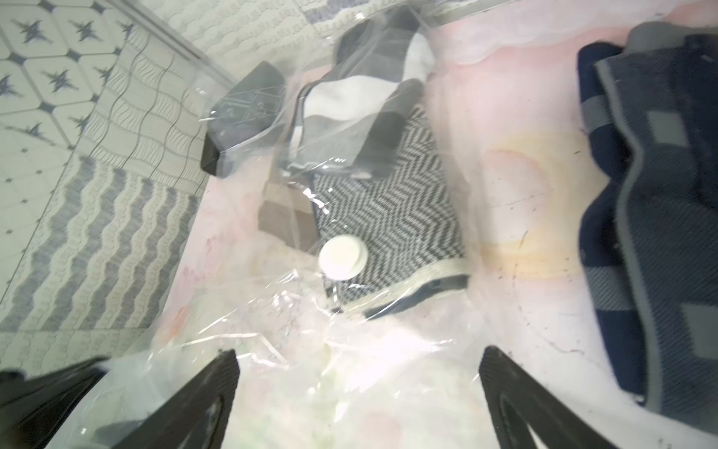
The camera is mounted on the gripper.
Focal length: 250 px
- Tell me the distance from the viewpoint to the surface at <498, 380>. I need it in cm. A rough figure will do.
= 8
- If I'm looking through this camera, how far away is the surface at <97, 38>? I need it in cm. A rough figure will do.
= 55
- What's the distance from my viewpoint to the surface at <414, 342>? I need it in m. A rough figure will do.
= 0.29
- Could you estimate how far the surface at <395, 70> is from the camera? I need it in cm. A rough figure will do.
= 36
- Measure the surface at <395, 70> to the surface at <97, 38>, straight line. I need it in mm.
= 670
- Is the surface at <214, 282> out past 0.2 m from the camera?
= Yes.
